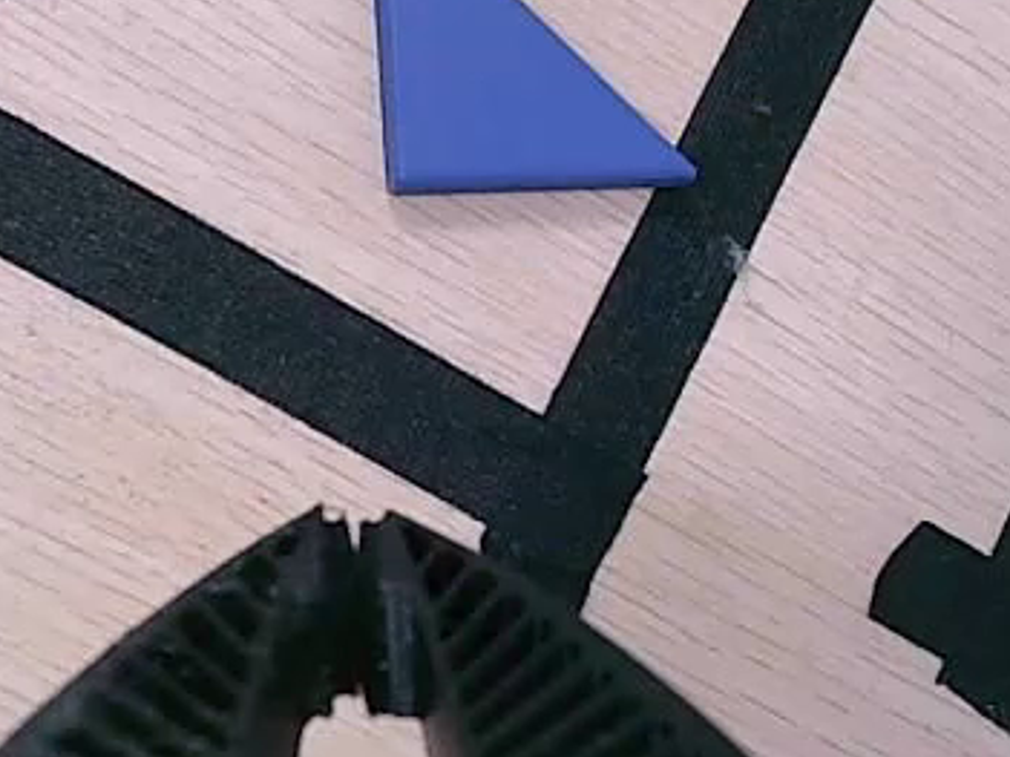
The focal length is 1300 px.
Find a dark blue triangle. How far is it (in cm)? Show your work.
Location: (493, 61)
Opposite edges: (386, 176), (538, 19)
Span in the image = √((538 - 386)² + (176 - 19)²) = 219 px
Physical span ≈ 3.3 cm
Depth = focal length · physical span / span in the image = 1300 · 3.3 / 219 = 19.6 cm
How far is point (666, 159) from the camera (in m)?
0.199
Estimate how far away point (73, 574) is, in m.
0.185
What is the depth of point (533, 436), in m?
0.200
